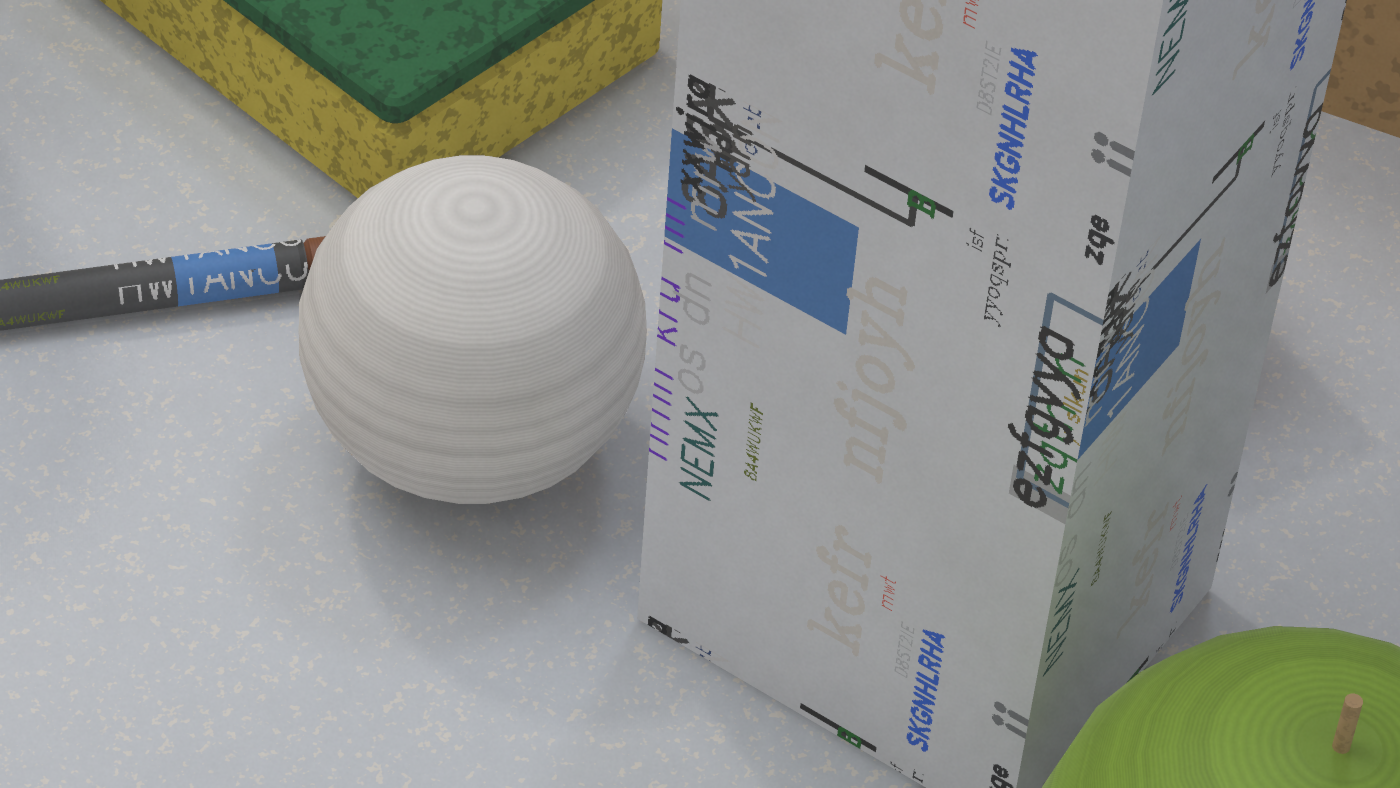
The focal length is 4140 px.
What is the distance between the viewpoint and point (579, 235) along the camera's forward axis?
659 millimetres

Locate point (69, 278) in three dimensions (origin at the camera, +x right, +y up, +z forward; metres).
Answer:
(-0.107, 0.020, 0.705)

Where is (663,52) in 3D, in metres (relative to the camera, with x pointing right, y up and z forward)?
(-0.007, 0.063, 0.764)

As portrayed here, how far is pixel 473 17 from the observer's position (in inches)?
28.43

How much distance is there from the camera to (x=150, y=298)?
0.71 m

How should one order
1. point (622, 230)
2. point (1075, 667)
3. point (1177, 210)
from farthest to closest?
point (622, 230) > point (1075, 667) > point (1177, 210)

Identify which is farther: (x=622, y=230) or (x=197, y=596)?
(x=622, y=230)

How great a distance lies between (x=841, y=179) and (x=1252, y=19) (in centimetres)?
6.2

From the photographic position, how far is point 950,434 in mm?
595

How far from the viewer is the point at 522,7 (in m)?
0.72

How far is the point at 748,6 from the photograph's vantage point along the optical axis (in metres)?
0.56

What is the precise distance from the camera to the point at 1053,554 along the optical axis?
0.60m

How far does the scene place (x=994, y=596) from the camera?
61.2 cm

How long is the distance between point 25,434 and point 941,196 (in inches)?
7.74

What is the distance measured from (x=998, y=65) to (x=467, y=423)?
14.1 cm

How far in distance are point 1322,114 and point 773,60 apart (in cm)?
22.1

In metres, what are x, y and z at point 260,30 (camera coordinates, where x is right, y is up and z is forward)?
(-0.077, 0.064, 0.727)

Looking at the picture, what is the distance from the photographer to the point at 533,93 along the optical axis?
737mm

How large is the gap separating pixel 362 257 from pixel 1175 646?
5.77 inches

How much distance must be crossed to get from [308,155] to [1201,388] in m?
0.19

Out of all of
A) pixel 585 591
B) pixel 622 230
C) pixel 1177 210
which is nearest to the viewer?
pixel 1177 210

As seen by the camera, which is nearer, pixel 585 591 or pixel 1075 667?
pixel 1075 667
